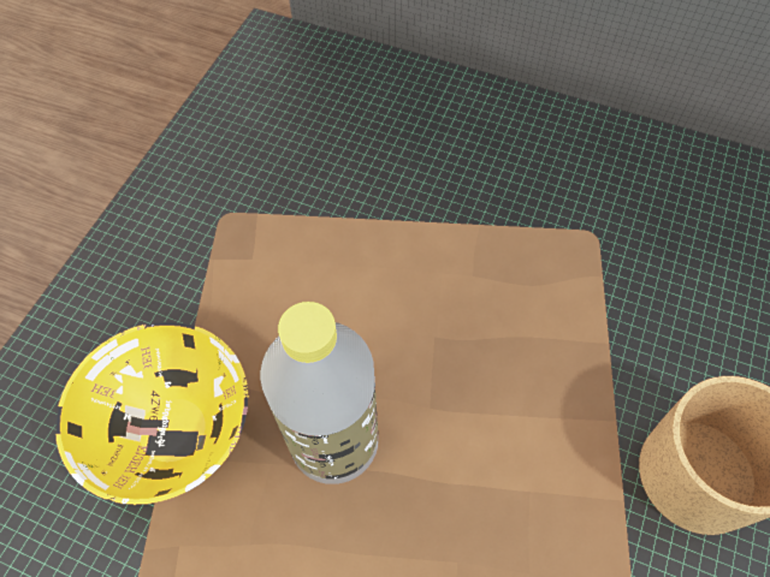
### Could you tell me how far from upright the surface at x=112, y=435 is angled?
43 deg.

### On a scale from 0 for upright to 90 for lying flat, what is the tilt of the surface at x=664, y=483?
2 deg.

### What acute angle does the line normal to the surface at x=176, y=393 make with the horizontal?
49 deg.

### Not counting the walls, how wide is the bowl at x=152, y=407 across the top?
12.9 cm.

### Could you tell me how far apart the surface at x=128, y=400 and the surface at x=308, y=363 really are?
22.8 cm.

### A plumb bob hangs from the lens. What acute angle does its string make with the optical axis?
29 deg.

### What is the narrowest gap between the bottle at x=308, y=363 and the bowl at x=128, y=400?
2.4 cm.

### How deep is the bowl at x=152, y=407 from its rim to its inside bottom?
5.1 cm.

